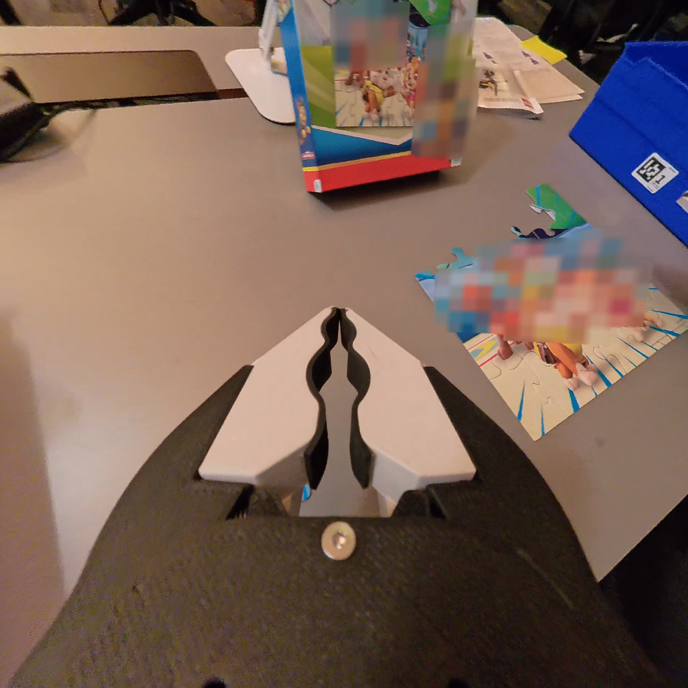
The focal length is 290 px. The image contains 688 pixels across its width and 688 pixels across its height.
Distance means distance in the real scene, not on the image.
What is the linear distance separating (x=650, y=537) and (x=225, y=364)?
34.9 centimetres

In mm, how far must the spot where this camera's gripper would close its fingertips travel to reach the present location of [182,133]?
326

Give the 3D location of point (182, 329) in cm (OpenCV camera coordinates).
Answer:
(-12.6, -1.1, 22.5)

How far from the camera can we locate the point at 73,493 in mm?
172

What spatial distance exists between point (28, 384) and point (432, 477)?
0.865 feet

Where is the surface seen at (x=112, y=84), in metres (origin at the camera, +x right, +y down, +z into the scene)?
(-0.267, -0.300, 0.333)

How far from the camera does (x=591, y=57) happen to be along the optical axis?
177.0 centimetres

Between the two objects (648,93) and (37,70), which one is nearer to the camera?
(37,70)

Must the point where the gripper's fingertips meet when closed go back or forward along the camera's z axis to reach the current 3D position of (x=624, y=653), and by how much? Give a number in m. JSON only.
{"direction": "back", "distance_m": 0.111}

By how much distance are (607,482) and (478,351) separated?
0.448ft

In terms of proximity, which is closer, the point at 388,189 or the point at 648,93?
the point at 388,189

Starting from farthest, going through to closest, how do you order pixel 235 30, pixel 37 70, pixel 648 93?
pixel 235 30
pixel 648 93
pixel 37 70

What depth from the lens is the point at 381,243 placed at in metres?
0.296

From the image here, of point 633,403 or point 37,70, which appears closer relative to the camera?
point 633,403

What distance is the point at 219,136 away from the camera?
1.066 ft

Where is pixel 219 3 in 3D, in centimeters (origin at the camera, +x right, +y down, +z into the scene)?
(-83.7, -228.2, 193.4)

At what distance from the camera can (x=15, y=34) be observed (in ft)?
1.122

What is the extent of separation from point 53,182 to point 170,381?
230mm

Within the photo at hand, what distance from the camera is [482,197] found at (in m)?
0.353

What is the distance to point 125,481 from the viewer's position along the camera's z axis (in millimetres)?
179

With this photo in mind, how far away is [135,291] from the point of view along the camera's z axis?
233 millimetres

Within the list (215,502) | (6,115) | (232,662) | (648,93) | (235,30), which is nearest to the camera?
(232,662)

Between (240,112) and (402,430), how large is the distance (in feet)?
1.416

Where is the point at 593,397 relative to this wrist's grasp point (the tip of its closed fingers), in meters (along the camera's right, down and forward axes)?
(0.223, 0.062, 0.104)

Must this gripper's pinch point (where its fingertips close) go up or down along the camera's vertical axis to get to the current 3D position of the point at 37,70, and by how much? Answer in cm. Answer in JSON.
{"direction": "up", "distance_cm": 29.1}

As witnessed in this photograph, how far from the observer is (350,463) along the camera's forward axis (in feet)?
0.668

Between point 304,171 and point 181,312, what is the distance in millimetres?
187
